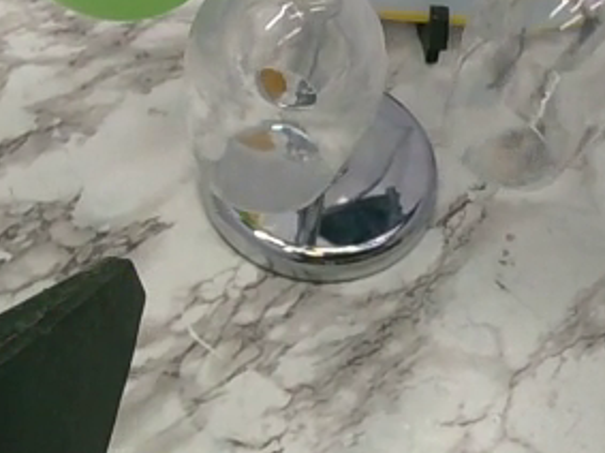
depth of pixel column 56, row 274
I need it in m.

0.49 meters.

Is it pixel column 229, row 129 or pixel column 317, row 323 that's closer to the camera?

Pixel column 229, row 129.

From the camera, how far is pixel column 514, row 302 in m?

0.50 meters.

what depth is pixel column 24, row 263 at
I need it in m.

0.49 meters.

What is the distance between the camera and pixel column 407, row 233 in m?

0.50 meters.

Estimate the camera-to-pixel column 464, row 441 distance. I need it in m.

0.46 meters.

